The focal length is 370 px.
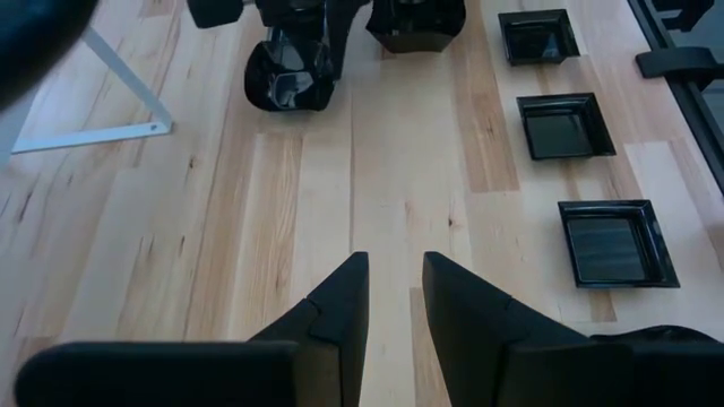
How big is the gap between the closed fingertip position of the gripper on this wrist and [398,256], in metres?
0.165

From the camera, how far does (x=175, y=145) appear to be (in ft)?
1.126

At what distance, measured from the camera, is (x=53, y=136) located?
0.365m

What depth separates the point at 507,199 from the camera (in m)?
0.283

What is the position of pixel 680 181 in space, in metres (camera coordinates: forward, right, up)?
(0.274, 0.239, 0.020)

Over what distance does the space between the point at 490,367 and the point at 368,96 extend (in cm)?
31.1

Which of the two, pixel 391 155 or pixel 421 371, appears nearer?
pixel 421 371

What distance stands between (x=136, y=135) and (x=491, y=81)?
1.120ft

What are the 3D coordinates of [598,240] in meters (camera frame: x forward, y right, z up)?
(0.256, 0.165, -0.023)

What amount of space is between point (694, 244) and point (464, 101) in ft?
0.658

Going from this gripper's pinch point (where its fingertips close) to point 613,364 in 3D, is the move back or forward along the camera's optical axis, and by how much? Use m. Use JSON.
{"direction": "back", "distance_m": 0.073}

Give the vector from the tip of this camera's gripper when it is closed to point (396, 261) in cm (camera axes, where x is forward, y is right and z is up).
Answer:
(16.1, 1.3, -2.1)

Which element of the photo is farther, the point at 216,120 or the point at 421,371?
the point at 216,120

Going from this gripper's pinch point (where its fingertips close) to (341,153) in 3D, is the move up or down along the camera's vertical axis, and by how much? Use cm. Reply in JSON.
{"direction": "up", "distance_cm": 6.6}

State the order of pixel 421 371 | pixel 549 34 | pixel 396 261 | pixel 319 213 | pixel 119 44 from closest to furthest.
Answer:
pixel 421 371
pixel 396 261
pixel 319 213
pixel 549 34
pixel 119 44

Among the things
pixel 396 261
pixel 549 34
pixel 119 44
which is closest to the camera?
pixel 396 261

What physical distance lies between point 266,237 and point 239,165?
7.8 centimetres

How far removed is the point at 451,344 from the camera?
81 millimetres

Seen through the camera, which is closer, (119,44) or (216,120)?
(216,120)

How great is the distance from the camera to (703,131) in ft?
0.953

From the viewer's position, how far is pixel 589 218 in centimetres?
26.4

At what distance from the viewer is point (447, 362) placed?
84mm

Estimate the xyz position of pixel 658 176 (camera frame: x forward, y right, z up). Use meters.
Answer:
(0.278, 0.226, 0.023)

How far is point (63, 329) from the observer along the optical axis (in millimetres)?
275

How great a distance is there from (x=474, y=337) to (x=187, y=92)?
0.392m

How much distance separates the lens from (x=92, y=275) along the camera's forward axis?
0.293 metres

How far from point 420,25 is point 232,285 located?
0.283m
